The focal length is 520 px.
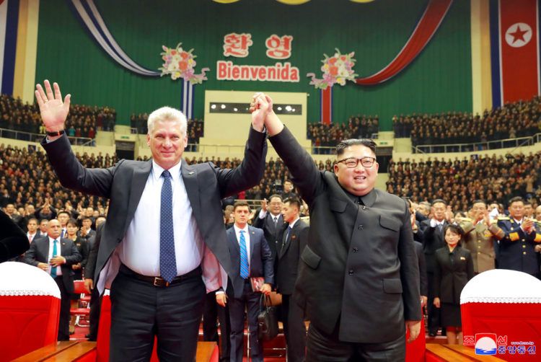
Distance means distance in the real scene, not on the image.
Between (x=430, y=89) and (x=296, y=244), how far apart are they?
19.9 m

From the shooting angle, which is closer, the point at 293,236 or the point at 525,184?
the point at 293,236

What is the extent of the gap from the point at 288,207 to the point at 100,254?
3.18 metres

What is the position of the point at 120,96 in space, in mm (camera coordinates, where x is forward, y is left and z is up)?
(23234, 6771, 3816)

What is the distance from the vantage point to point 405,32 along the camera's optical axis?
23.3 metres

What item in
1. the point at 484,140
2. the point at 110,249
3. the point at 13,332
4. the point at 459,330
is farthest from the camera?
the point at 484,140

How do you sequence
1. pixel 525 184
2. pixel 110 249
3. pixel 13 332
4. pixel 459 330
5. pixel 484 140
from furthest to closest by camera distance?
pixel 484 140, pixel 525 184, pixel 459 330, pixel 13 332, pixel 110 249

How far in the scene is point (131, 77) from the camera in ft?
76.7

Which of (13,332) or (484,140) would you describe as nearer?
(13,332)

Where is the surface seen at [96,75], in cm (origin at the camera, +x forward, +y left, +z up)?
(2292, 774, 469)

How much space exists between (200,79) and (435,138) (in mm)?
10530

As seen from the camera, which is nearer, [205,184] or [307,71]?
[205,184]

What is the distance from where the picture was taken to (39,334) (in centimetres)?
253

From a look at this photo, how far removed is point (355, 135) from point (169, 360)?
790 inches

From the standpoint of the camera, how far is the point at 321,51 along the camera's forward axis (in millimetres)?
23656

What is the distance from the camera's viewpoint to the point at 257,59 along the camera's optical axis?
23.5m

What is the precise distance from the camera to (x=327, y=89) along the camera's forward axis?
76.3 feet

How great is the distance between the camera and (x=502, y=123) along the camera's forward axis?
61.2 ft

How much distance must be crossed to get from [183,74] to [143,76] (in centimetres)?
186

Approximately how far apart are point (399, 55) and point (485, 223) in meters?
18.4

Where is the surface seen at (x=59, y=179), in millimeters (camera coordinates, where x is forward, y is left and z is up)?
(2059, 842, 7)

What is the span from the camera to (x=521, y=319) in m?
2.70

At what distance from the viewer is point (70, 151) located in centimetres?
202
